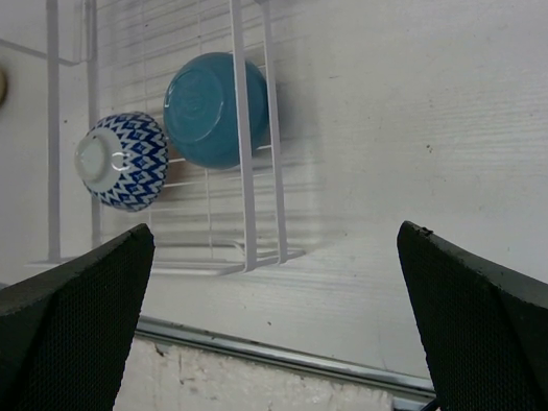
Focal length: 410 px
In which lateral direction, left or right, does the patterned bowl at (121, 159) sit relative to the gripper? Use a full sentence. The lateral correction needed for the patterned bowl at (121, 159) is to the left.
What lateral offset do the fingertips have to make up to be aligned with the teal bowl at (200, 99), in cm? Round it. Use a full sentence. For the fingers to line up with the teal bowl at (200, 99), the hand should shift 7 cm left.
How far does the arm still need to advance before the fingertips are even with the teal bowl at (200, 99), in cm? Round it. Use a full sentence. The gripper's remaining advance to be level with the teal bowl at (200, 99) is 20 cm.
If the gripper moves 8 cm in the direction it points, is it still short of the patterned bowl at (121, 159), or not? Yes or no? Yes
